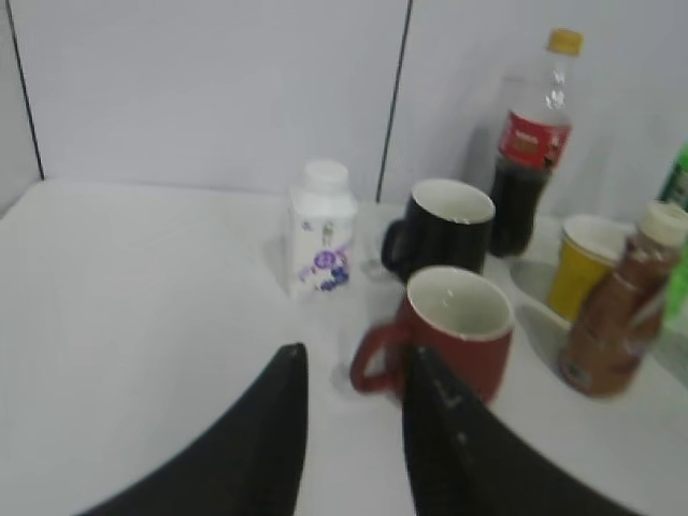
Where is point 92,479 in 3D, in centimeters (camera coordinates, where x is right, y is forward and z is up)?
(-15.2, 32.3, -14.5)

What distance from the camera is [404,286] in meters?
0.526

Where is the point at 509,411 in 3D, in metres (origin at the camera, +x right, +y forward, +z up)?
(0.126, 0.408, -0.131)

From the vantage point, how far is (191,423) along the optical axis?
1.196ft

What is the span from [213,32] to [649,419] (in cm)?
52.8

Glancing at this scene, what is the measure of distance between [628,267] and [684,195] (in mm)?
143

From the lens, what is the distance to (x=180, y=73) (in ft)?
1.845

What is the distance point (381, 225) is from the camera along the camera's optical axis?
24.43 inches

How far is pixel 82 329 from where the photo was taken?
425mm

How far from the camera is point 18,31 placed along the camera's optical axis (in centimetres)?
52.9

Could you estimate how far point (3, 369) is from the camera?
1.258 ft

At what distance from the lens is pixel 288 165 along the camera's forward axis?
0.628 m

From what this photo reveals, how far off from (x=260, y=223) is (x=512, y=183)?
27.5 cm

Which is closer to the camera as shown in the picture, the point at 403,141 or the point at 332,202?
the point at 332,202

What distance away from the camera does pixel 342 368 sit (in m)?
0.423

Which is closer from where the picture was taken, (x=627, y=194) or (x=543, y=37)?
(x=543, y=37)

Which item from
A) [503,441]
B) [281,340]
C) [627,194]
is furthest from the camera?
[627,194]

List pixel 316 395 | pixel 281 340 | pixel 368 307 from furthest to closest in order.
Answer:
pixel 368 307
pixel 281 340
pixel 316 395

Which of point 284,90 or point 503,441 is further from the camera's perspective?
point 284,90

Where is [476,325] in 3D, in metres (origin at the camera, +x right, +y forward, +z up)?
(0.102, 0.410, -0.066)

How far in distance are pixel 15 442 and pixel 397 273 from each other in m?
0.338

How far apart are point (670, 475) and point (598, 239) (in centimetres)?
20.8

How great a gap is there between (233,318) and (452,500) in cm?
39.7
